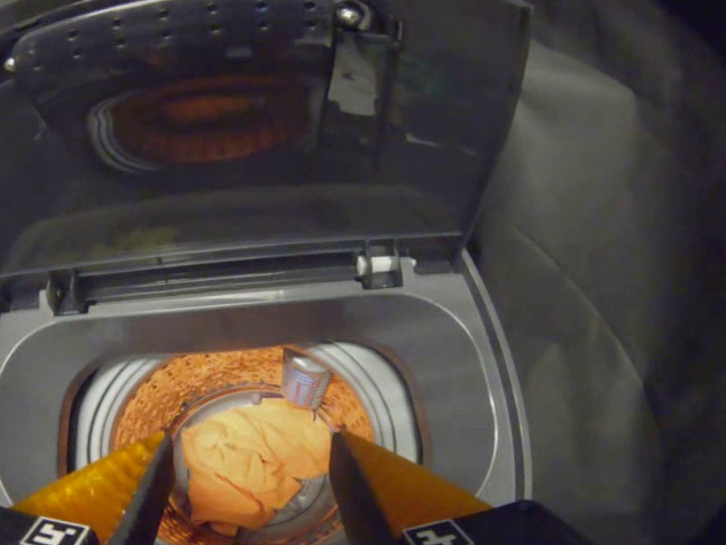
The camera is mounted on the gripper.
further back: the point at (391, 519) or the point at (296, 172): the point at (296, 172)
camera-to-top-loading washing machine near (26, 370) distance: 17.9 centimeters
closer one (the point at (429, 187), the point at (24, 170)): the point at (24, 170)
estimated depth of the point at (276, 158): 19.8 centimeters
dist the top-loading washing machine near (26, 370) to the point at (429, 187): 33.2 centimeters
the point at (220, 174) depth value: 19.5 centimeters
straight-line distance the point at (391, 519) to the point at (458, 98): 22.8 centimeters
